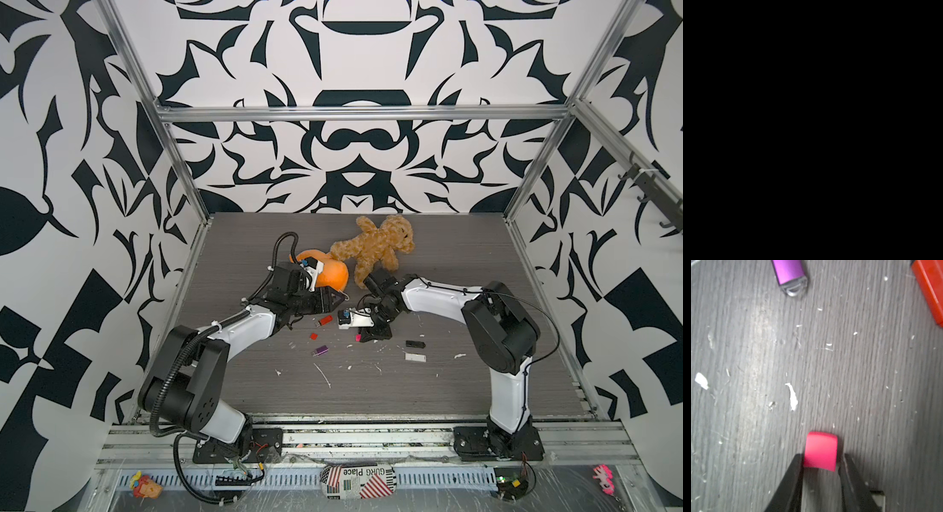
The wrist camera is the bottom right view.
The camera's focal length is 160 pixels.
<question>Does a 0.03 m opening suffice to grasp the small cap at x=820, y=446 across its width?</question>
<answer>yes</answer>
